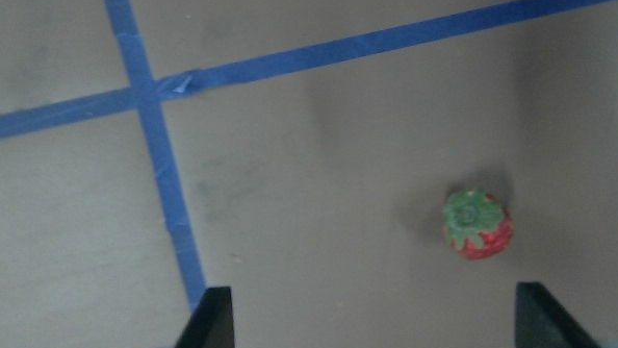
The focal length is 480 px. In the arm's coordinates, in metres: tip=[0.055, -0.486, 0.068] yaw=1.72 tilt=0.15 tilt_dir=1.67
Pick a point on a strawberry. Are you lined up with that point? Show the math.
Strawberry: pixel (477, 220)
Where the gripper would land: (339, 227)
Error right in the image: about 0.059 m
Error up in the image: about 0.007 m
Image right, in the arm's axes = (cos(yaw), sin(yaw)) = (cos(1.72), sin(1.72)) = (-0.149, 0.989)
Image up, in the arm's axes = (-sin(yaw), cos(yaw)) = (-0.989, -0.149)
Move = error right * image right + error up * image up = 0.059 * (-0.149, 0.989) + 0.007 * (-0.989, -0.149) = (-0.016, 0.057) m
Goal = tip + move = (0.055, -0.486) + (-0.016, 0.057) = (0.039, -0.429) m
Length of the move = sqrt((-0.016)^2 + 0.057^2) = 0.059 m
Lined up (within 0.02 m)? 0.059 >= 0.02, so no
